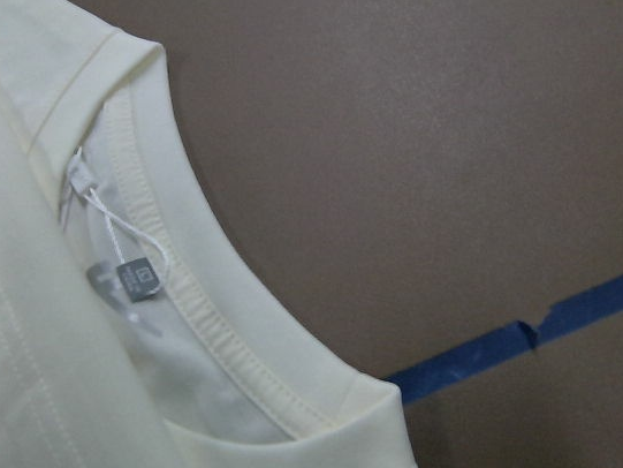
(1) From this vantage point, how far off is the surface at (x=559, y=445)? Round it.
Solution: Depth: 6 inches.
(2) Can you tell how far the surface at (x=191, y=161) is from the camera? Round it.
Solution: Looks like 8 inches.
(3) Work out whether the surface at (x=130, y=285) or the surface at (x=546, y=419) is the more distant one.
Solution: The surface at (x=130, y=285) is the farther one.
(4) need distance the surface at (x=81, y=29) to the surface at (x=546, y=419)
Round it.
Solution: Somewhere around 9 inches.
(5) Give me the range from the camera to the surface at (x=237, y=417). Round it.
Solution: The depth is 7 inches.
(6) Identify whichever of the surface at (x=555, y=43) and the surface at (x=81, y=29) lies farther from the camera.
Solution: That would be the surface at (x=81, y=29).
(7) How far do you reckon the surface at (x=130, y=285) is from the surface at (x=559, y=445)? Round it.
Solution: Estimated: 6 inches.
